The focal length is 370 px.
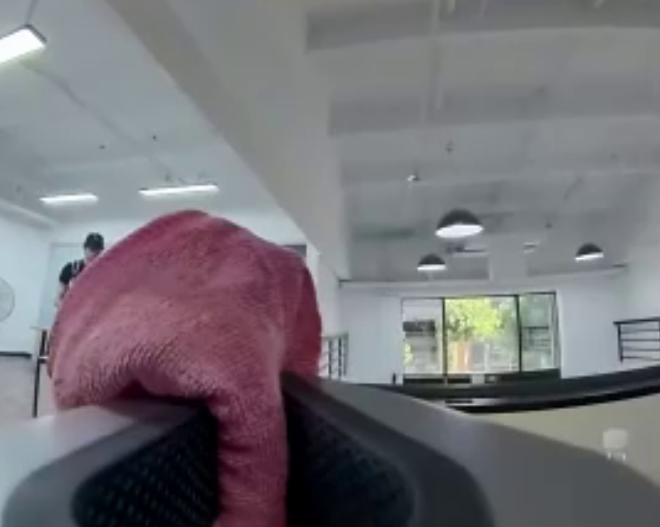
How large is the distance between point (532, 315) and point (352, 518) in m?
7.362

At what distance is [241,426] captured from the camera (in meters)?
0.091

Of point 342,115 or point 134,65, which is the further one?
point 342,115

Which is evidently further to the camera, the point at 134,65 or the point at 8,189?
the point at 8,189

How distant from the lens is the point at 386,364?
634.2 centimetres

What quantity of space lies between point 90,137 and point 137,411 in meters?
5.575

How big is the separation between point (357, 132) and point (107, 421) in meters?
4.469

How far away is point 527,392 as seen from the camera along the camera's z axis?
0.610 meters

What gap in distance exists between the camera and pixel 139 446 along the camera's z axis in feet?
0.220

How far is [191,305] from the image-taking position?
0.094 metres

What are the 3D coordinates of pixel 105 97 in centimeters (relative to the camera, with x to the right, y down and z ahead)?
(-257.0, -187.3, 350.7)

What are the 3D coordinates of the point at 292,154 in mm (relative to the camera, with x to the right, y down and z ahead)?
(-282, -859, 2858)

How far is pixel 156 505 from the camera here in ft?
0.238

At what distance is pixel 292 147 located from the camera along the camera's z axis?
2.877 m

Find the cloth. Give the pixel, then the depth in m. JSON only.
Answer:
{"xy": [198, 342], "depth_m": 0.090}

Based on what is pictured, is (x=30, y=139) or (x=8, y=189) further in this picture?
(x=8, y=189)

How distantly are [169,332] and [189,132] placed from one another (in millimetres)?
4938

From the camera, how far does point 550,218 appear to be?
242.95 inches
